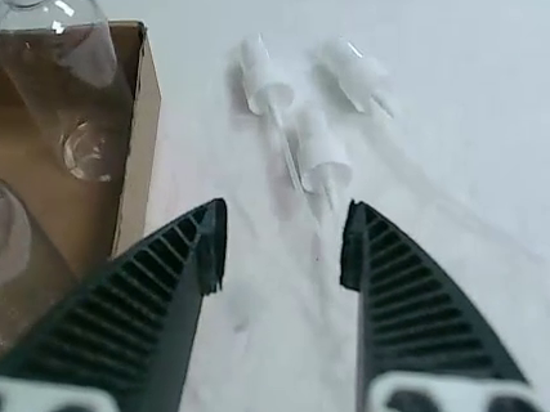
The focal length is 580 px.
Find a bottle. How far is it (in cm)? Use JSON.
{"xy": [53, 52], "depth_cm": 21.0}
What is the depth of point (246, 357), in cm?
22.4
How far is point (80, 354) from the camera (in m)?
0.088
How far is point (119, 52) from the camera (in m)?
0.263
